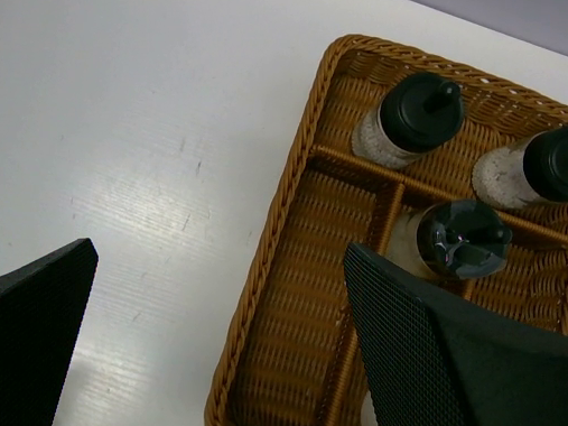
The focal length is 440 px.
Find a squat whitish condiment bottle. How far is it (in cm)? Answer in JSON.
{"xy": [546, 168], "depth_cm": 34.9}
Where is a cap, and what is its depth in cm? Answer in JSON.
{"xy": [421, 110], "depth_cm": 34.4}
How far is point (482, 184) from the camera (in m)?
0.435
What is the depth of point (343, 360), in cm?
36.8
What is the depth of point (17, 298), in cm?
9.8
